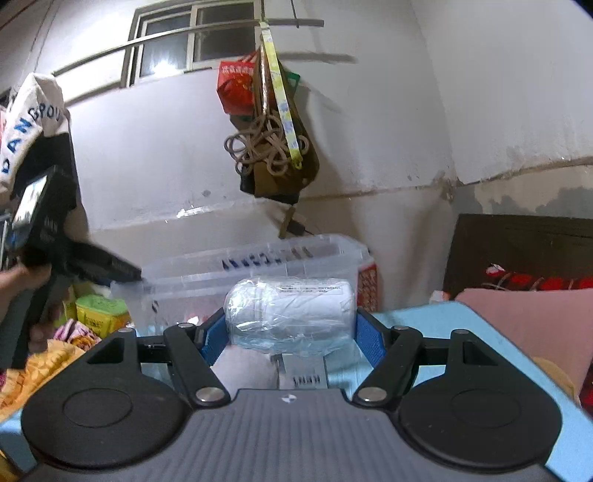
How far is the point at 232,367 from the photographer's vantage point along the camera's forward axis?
0.20 m

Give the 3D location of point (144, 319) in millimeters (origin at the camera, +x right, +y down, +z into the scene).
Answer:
(-155, 73, 250)

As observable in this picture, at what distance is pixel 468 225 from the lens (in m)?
1.05

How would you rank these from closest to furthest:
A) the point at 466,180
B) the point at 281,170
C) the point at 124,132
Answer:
1. the point at 281,170
2. the point at 124,132
3. the point at 466,180

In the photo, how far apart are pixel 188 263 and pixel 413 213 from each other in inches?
40.68

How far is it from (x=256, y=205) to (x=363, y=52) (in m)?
0.92

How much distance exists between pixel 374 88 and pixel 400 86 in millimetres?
150

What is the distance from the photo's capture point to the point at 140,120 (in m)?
0.98

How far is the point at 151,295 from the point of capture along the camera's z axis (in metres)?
0.23

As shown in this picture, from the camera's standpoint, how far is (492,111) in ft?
2.63

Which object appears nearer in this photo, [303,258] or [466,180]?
[303,258]

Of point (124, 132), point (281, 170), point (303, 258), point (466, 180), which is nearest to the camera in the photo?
point (303, 258)

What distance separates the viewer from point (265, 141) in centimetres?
84.3

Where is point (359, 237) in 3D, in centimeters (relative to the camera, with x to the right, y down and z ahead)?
(27.3, -4.9, 112.5)

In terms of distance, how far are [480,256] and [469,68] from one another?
33.34 inches

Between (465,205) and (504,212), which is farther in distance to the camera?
(465,205)

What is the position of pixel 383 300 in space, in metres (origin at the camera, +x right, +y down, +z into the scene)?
(0.398, 0.229, 1.165)

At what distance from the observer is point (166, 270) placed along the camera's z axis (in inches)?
14.83

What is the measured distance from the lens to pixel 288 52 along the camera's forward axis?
1.02 m

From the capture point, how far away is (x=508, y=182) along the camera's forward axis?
0.81m

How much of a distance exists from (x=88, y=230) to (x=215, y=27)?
3.387ft

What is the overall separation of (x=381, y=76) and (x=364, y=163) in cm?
46.9

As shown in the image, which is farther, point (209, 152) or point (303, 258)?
point (209, 152)
